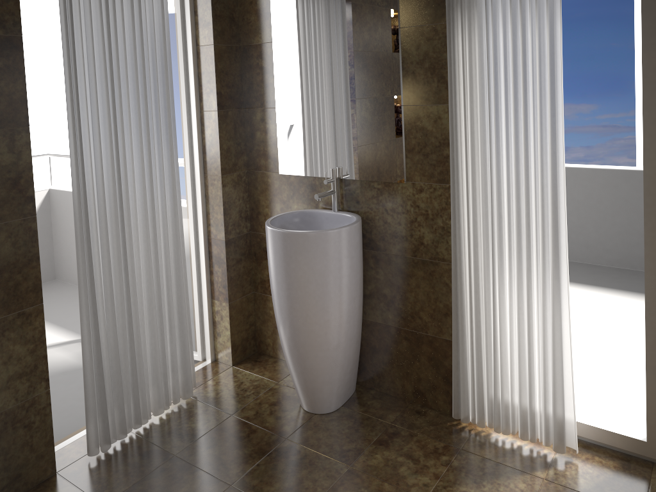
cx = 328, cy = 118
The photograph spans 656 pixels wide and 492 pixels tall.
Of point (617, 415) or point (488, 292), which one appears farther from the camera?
point (617, 415)

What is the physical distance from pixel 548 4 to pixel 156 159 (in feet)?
6.12

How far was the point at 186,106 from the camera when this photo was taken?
308 cm

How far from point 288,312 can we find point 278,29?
56.2 inches

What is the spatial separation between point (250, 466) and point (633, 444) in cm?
153

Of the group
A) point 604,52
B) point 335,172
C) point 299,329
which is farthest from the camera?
point 604,52

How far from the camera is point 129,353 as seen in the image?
2.50m

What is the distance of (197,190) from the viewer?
3.10m

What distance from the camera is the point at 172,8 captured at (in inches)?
122

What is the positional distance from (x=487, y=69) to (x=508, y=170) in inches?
16.8

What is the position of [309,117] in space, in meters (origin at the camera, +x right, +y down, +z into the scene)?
(-0.09, -0.01, 2.88)

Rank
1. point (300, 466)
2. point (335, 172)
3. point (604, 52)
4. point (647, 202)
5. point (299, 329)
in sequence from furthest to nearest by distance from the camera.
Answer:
point (604, 52) → point (335, 172) → point (299, 329) → point (300, 466) → point (647, 202)

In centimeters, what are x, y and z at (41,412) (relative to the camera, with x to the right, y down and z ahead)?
(-115, 118, 222)

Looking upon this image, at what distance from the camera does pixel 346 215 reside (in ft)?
8.93

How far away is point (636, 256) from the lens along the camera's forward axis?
436cm

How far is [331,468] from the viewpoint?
2224mm

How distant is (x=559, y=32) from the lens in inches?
84.3

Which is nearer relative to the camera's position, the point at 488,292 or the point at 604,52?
the point at 488,292

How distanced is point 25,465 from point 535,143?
93.7 inches

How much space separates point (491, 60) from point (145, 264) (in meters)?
1.81

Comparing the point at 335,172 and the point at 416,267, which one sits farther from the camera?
the point at 335,172

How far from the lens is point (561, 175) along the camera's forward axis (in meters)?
2.18

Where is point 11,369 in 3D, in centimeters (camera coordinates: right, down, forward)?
(-122, 96, 213)
